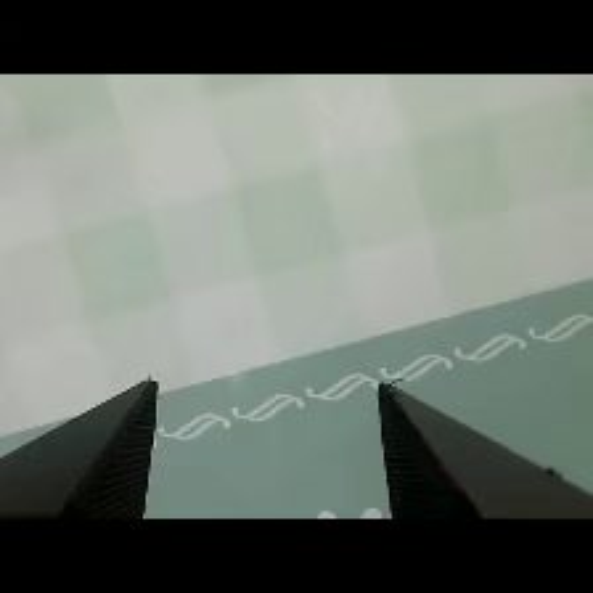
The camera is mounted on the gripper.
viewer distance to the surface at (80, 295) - 28.2 centimeters.
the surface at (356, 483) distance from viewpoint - 29.5 centimeters.
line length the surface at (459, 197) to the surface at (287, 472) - 14.7 centimeters.
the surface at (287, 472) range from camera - 29.3 centimeters.
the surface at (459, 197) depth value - 28.1 centimeters.
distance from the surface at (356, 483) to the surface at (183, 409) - 8.7 centimeters.
